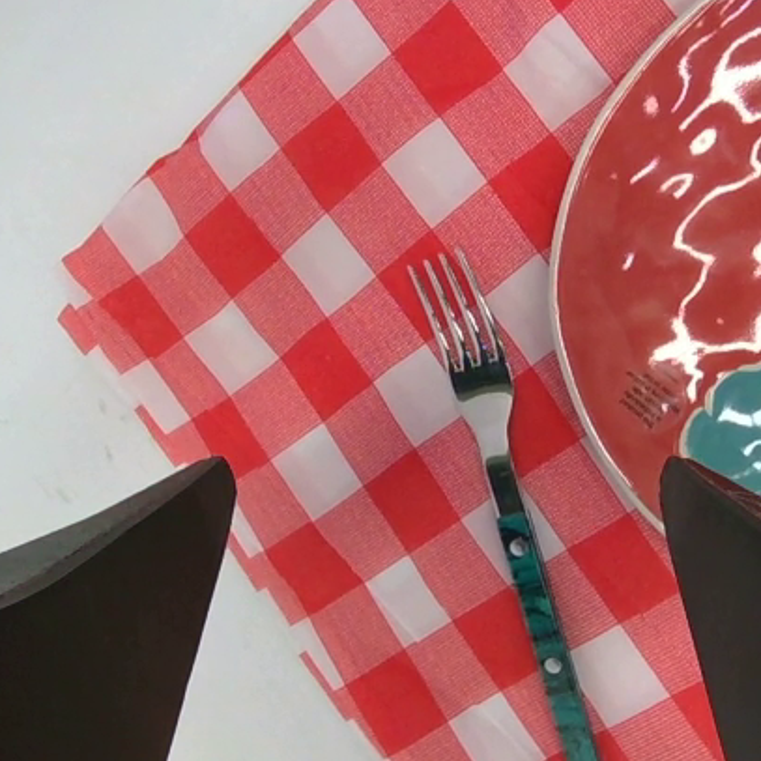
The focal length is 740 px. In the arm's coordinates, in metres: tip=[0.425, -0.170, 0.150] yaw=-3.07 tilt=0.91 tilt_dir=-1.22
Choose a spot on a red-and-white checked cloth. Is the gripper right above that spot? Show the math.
Red-and-white checked cloth: pixel (416, 118)
Where the gripper would land: (563, 430)
Offset right in the image ≈ -0.055 m
Offset up in the image ≈ 0.117 m
Image right, in the arm's axes = (cos(yaw), sin(yaw)) = (cos(-3.07), sin(-3.07)) = (-0.997, -0.072)
Image up, in the arm's axes = (-sin(yaw), cos(yaw)) = (0.072, -0.997)
Move = offset right · image right + offset up · image up = -0.055 · (-0.997, -0.072) + 0.117 · (0.072, -0.997) = (0.063, -0.113) m
Goal = tip + move = (0.425, -0.170) + (0.063, -0.113) = (0.488, -0.283) m
Distance to move = √(0.063² + (-0.113)²) = 0.129 m
Lined up (within 0.02 m)? 0.129 ≥ 0.02, so no
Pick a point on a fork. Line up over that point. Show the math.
Fork: pixel (470, 346)
Where the gripper would land: (563, 430)
Offset right in the image ≈ -0.035 m
Offset up in the image ≈ 0.031 m
Image right, in the arm's axes = (cos(yaw), sin(yaw)) = (cos(-3.07), sin(-3.07)) = (-0.997, -0.072)
Image up, in the arm's axes = (-sin(yaw), cos(yaw)) = (0.072, -0.997)
Move = offset right · image right + offset up · image up = -0.035 · (-0.997, -0.072) + 0.031 · (0.072, -0.997) = (0.037, -0.028) m
Goal = tip + move = (0.425, -0.170) + (0.037, -0.028) = (0.462, -0.198) m
Distance to move = √(0.037² + (-0.028)²) = 0.046 m
Lined up before the move (within 0.02 m)? 0.046 ≥ 0.02, so no
